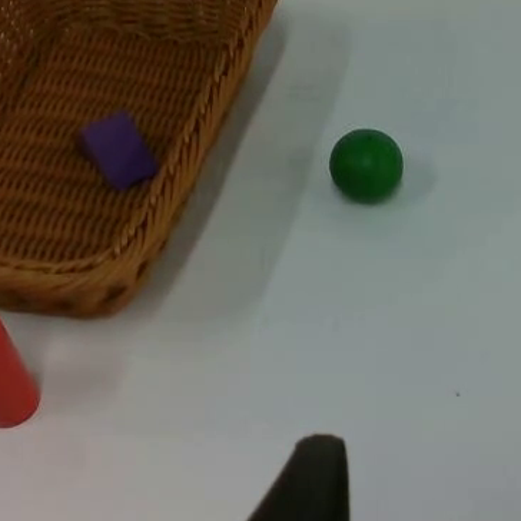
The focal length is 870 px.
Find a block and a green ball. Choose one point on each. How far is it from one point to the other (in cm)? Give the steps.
Block: pixel (120, 152), depth: about 51.8 cm
Green ball: pixel (367, 163), depth: about 51.1 cm
Gap in the image plane: about 14.6 cm
Depth gap = 51.8 - 51.1 = 0.7 cm
Distance = sqrt(gap in the image plane^2 + depth gap^2) = sqrt(14.6^2 + 0.7^2) = 14.6 cm
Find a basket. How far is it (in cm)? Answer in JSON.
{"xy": [238, 50], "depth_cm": 54.8}
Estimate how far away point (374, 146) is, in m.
0.514
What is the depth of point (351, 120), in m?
0.588
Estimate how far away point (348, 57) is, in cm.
63.5
